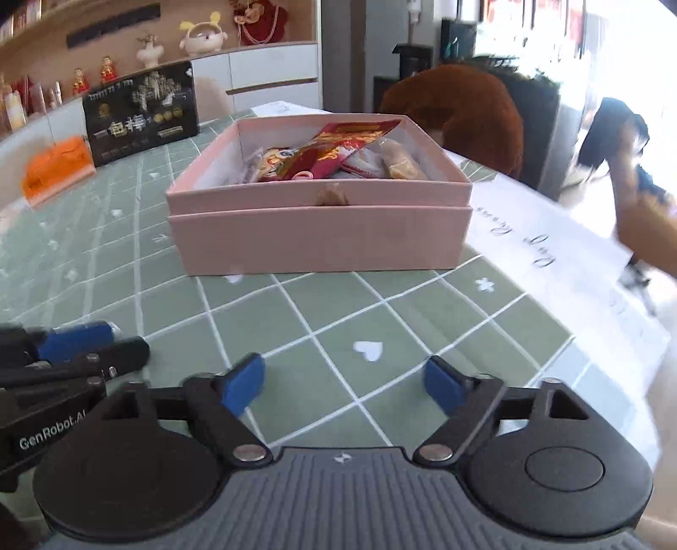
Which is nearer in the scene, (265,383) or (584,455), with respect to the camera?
(584,455)

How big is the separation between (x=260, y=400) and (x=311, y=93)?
1.498 metres

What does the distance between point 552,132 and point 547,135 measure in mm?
41

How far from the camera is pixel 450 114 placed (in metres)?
0.807

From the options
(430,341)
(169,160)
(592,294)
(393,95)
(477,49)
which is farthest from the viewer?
(477,49)

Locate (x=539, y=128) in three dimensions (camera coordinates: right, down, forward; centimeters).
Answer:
(113.4, -90.5, 139.0)

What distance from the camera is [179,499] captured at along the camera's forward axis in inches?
1.49

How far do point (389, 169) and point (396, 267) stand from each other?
9.5 cm

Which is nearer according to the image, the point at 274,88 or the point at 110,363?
the point at 110,363

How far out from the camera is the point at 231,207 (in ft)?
0.587

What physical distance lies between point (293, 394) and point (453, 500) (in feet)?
0.388

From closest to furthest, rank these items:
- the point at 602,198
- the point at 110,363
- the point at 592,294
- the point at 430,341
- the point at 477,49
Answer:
the point at 110,363, the point at 430,341, the point at 592,294, the point at 477,49, the point at 602,198

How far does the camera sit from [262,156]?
308mm

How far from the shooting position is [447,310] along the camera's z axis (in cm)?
19.0

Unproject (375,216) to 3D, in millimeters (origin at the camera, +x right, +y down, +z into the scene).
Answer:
(20, -42, 187)

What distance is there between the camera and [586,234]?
0.237m

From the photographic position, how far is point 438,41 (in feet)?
5.449

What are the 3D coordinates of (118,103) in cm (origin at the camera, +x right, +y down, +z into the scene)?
(-42.4, -34.4, 40.9)

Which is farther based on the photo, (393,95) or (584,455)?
(393,95)

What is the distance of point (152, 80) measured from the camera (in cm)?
41.7

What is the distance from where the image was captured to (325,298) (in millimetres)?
197

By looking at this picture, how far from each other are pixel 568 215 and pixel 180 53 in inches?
63.54

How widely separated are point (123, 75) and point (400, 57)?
190.2cm
